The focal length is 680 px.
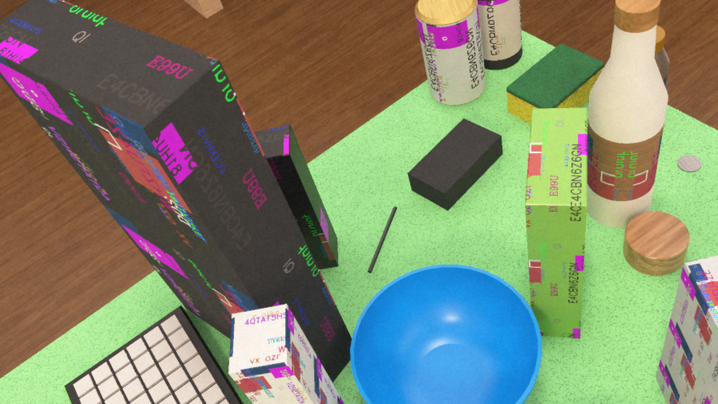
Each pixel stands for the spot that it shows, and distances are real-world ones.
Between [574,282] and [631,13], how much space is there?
19.8cm

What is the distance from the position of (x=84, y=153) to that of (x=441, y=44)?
0.398 metres

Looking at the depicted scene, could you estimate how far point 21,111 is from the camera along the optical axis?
2655mm

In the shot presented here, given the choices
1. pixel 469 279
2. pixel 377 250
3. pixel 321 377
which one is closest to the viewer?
pixel 321 377

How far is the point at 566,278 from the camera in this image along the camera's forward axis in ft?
1.683

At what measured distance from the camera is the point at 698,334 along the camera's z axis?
426mm

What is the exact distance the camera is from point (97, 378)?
64.3 cm

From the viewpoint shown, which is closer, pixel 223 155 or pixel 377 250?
pixel 223 155

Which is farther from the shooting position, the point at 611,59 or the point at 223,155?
the point at 611,59

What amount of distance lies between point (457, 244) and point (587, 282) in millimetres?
127

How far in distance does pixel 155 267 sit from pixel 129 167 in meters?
0.227

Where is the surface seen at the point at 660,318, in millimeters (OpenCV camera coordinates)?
(254, 98, 576)

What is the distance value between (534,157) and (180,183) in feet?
0.801

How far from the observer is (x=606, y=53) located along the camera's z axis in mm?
2139

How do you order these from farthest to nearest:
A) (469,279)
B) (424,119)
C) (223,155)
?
(424,119) → (469,279) → (223,155)

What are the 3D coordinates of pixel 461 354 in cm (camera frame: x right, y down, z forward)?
(8.9, 13.2, 59.1)

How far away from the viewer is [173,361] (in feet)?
2.085

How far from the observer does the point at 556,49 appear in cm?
76.0

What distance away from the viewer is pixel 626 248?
0.606m

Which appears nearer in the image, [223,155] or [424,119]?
[223,155]

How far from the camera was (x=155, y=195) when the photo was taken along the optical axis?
42.9cm

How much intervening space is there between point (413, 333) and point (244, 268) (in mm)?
212

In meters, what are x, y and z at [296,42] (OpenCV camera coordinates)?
(-0.231, -0.591, 2.537)
